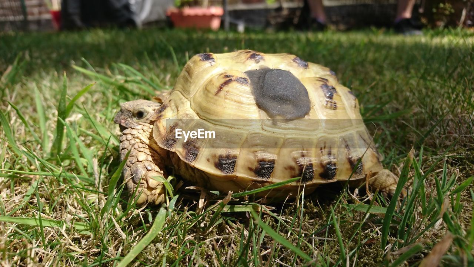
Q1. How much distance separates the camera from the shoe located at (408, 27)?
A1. Approximately 81 in

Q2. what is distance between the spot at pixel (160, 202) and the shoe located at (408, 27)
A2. Approximately 78 in

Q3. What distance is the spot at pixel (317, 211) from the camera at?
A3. Approximately 28 in

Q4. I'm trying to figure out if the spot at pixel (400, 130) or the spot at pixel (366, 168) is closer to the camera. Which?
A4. The spot at pixel (366, 168)

